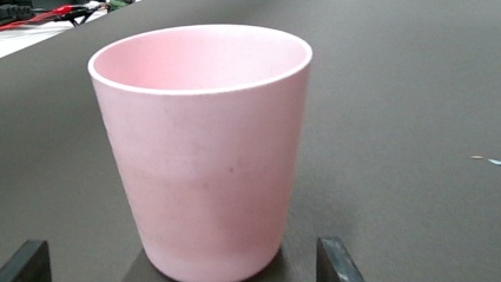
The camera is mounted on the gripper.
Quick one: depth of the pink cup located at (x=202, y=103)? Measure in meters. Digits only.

0.126

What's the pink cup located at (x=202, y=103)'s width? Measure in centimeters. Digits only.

6.3

